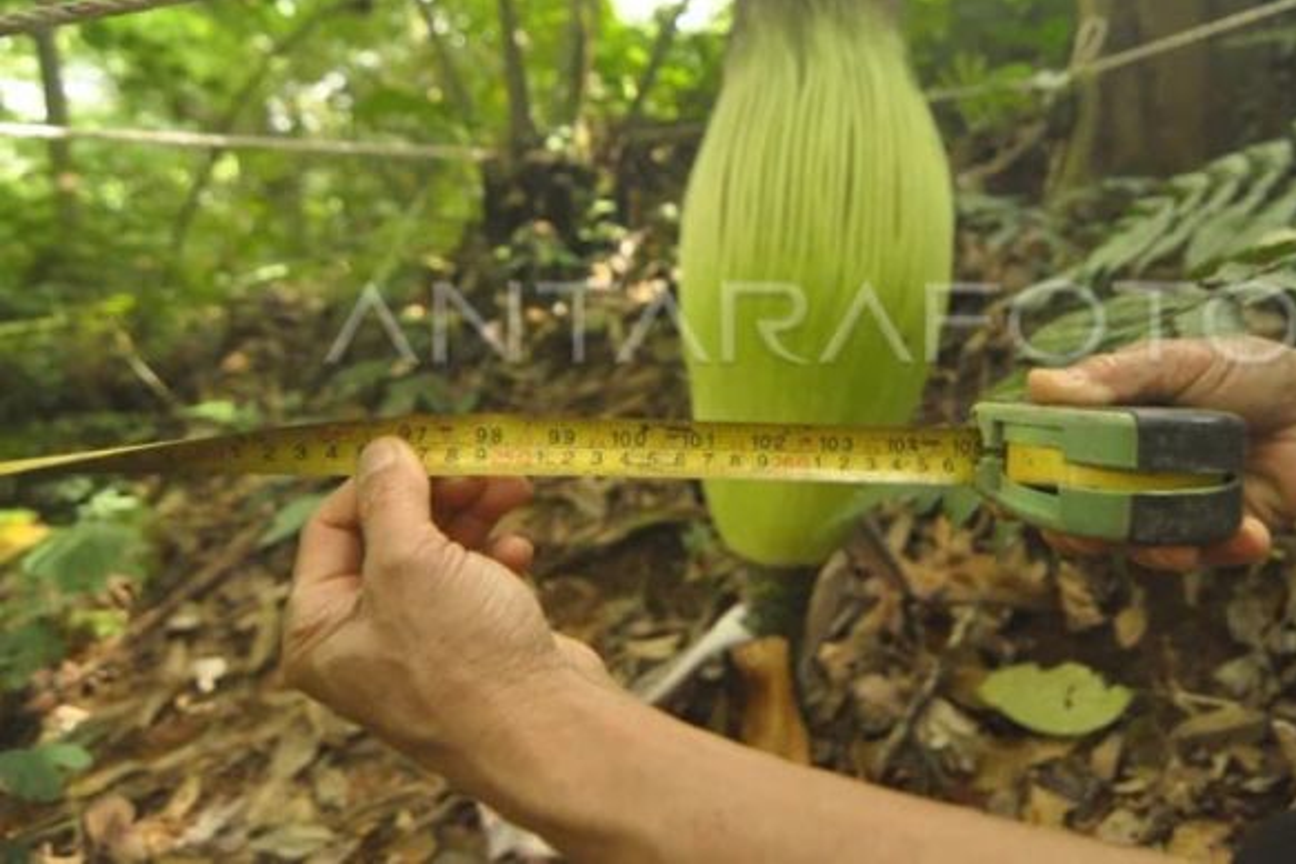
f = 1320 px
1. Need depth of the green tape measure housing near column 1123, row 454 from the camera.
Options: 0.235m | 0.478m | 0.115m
0.478m
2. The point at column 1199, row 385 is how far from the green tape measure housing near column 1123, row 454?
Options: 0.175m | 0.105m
0.105m
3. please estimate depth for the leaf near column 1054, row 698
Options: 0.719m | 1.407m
0.719m
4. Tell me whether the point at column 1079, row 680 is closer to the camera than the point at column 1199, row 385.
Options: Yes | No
No
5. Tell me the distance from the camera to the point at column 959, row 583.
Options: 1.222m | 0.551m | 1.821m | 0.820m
0.820m
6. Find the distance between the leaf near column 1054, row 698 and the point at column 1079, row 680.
0.018m.
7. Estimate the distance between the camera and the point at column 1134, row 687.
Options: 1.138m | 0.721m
0.721m
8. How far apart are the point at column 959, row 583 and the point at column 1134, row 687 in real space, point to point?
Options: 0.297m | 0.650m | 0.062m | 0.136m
0.136m
